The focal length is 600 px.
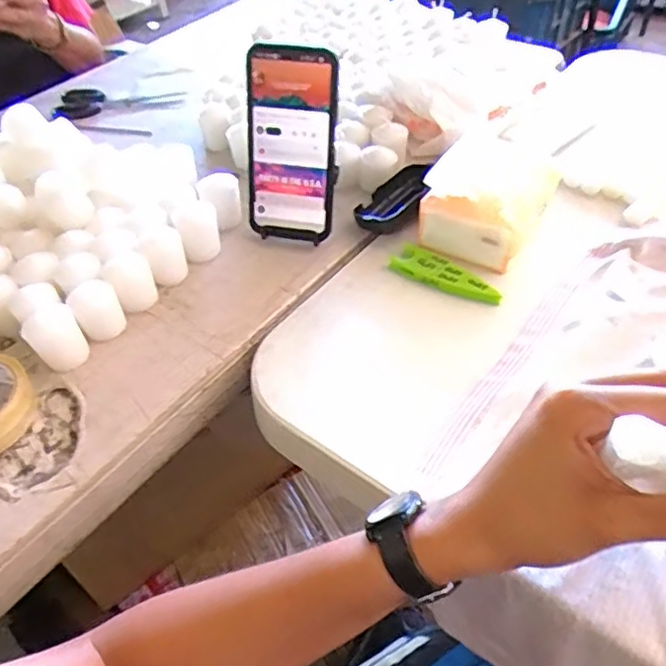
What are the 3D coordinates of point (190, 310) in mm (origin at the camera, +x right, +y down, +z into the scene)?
(-124, -19, 526)

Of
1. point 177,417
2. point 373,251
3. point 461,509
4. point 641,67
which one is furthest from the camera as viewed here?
point 641,67

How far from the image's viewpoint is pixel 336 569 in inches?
11.72

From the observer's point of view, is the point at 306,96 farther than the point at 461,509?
Yes

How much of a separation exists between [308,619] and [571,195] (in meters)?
0.484

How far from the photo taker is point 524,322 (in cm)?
49.9

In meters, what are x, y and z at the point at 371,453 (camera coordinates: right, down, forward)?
(0.028, 0.089, 0.448)

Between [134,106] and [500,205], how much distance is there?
1.818ft

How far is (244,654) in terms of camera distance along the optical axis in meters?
0.311

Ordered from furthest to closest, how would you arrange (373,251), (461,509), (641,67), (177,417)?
(641,67)
(373,251)
(177,417)
(461,509)

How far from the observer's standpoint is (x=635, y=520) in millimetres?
239

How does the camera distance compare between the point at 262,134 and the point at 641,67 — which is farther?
the point at 641,67

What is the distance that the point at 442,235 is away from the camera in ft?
1.799

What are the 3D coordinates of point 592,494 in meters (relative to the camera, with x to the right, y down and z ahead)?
(0.106, 0.066, 0.247)

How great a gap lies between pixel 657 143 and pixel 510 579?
0.552 metres

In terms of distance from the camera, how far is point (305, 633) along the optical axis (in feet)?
0.997

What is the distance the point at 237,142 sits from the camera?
67.3 centimetres

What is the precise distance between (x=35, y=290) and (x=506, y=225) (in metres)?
0.399

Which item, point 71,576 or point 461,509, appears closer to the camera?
point 461,509

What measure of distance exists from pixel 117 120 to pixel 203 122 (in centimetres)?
17.6

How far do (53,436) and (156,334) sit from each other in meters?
0.113

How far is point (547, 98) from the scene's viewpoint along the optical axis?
0.706m

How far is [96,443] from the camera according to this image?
44.3cm
